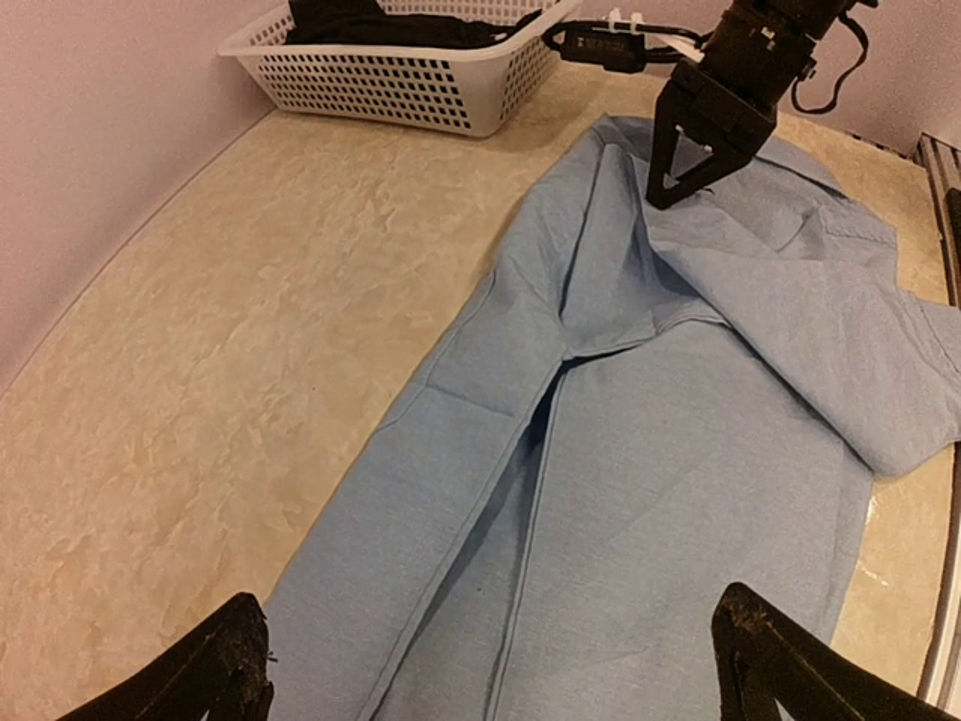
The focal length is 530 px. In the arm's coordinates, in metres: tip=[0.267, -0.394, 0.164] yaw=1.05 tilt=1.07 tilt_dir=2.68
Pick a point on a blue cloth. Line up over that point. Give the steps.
Blue cloth: pixel (652, 419)
Going straight down, the gripper lands at: (522, 660)
Error right in the picture ≈ 0.071 m
Error up in the picture ≈ 0.111 m
Picture right, in the arm's axes = (cos(yaw), sin(yaw)) = (cos(1.05), sin(1.05)) = (0.498, 0.867)
Picture up, in the arm's axes = (-sin(yaw), cos(yaw)) = (-0.867, 0.498)
Move = error right × picture right + error up × picture up = 0.071 × (0.498, 0.867) + 0.111 × (-0.867, 0.498) = (-0.061, 0.117) m
Target = tip + move = (0.267, -0.394) + (-0.061, 0.117) = (0.206, -0.277) m
Distance to move = √((-0.061)² + 0.117²) = 0.132 m
Lined up before the move (within 0.02 m)? 0.132 ≥ 0.02, so no
